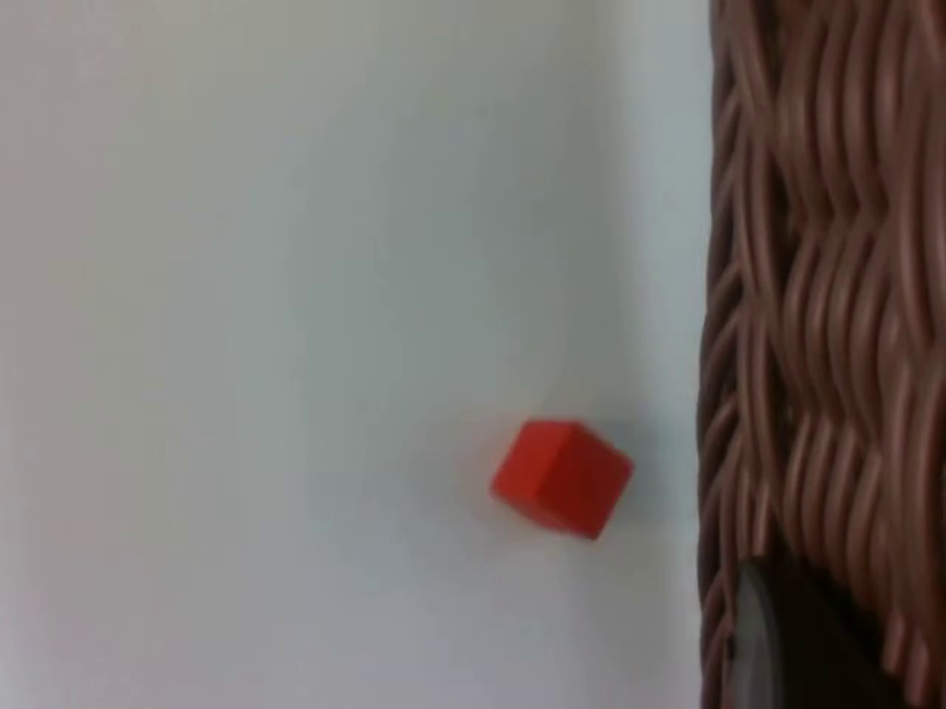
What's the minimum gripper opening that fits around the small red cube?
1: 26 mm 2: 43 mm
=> 2
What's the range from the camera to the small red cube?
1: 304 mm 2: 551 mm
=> 1
